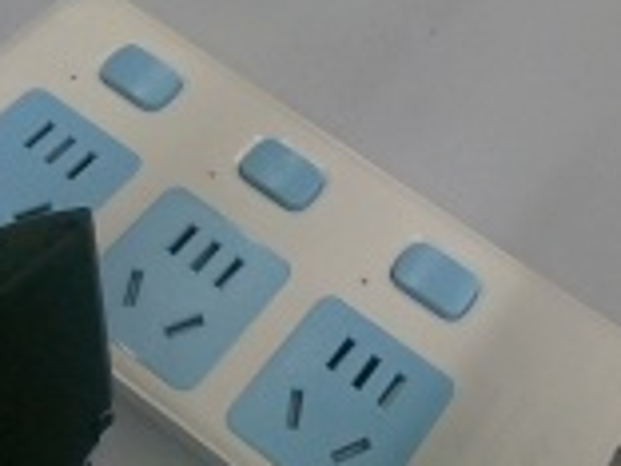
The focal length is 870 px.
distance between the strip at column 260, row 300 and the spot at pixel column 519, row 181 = 8.4 centimetres
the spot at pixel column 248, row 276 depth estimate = 18.8 centimetres
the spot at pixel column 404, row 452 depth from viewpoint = 17.2 centimetres
